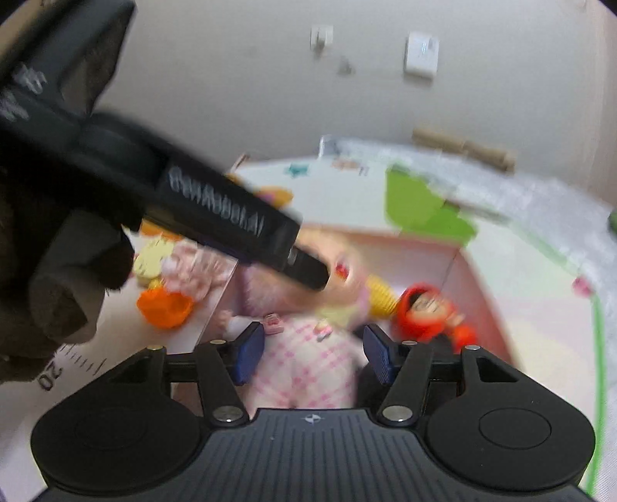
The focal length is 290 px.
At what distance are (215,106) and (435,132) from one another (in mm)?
887

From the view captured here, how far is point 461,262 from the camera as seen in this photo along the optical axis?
23.8cm

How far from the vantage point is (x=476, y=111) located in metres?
0.941

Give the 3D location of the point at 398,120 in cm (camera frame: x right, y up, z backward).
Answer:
(34.5, 56.6, -102.3)

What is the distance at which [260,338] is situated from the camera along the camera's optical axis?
126 millimetres

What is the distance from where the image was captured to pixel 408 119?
101.6 centimetres

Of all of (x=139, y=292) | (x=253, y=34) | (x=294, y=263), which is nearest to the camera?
(x=294, y=263)

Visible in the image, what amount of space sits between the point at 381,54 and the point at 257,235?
1.134m

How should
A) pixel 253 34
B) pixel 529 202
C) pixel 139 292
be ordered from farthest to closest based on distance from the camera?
pixel 253 34 → pixel 529 202 → pixel 139 292

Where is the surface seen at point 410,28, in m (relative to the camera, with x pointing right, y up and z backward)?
(0.377, 0.896, -0.791)

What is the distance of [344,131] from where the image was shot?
107.4 centimetres

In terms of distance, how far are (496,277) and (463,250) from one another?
0.116 m

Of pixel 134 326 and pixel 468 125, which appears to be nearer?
pixel 134 326

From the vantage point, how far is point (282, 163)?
49.1 centimetres

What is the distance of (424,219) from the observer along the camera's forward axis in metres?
0.394

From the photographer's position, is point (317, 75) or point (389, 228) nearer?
point (389, 228)

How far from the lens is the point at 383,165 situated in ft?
1.795

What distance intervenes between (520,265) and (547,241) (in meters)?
0.210

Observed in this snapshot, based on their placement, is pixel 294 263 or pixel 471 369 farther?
pixel 294 263

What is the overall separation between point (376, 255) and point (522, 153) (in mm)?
1265

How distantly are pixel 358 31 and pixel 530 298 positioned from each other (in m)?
1.079

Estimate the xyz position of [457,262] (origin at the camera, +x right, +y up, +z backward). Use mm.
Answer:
(135, -2, -244)

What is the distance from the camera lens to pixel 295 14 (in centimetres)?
79.8
